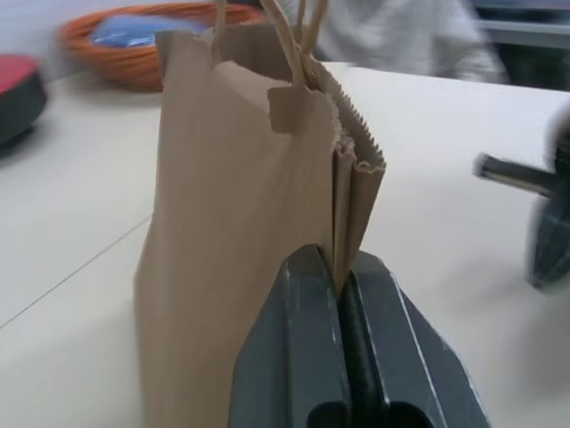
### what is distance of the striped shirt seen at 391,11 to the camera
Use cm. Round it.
92

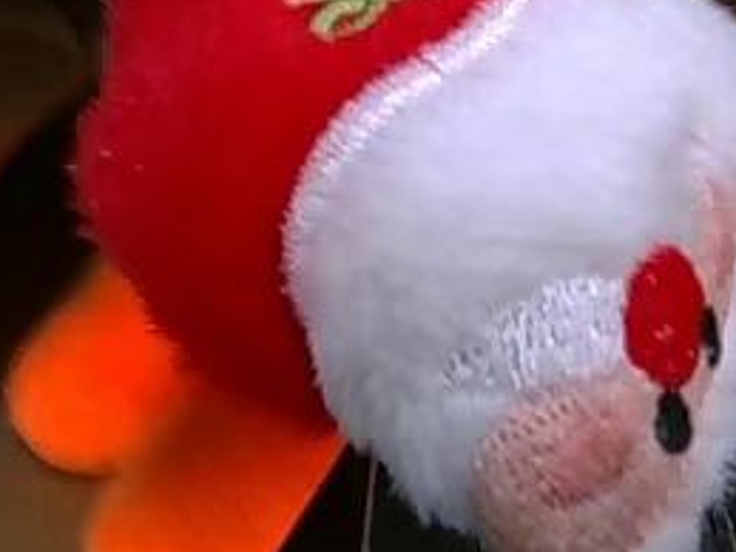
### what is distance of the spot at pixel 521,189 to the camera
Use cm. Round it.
6

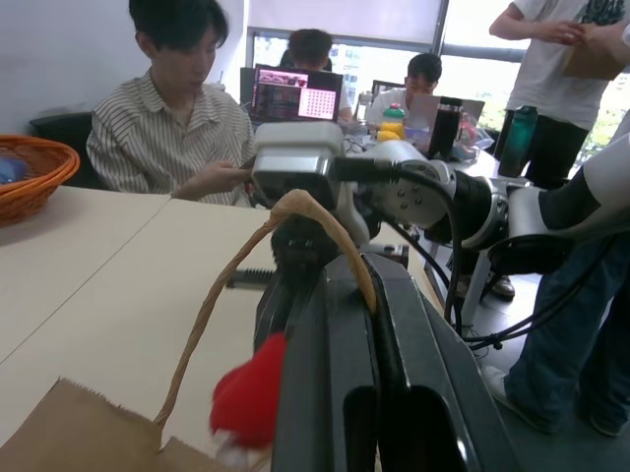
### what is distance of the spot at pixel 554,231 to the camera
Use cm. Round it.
32

